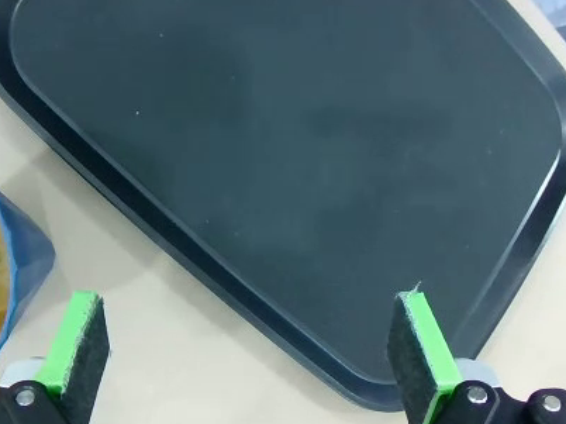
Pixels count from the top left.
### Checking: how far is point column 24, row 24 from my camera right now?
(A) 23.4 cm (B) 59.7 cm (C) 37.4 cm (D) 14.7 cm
A

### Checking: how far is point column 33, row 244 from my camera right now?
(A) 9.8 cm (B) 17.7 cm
B

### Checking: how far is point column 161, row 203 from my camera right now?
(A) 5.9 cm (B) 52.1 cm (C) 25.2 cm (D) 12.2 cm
C

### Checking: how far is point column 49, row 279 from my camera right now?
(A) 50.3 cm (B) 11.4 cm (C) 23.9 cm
C

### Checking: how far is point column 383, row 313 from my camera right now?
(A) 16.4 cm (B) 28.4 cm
B

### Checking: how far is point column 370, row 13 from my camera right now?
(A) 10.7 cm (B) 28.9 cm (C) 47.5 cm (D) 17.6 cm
B

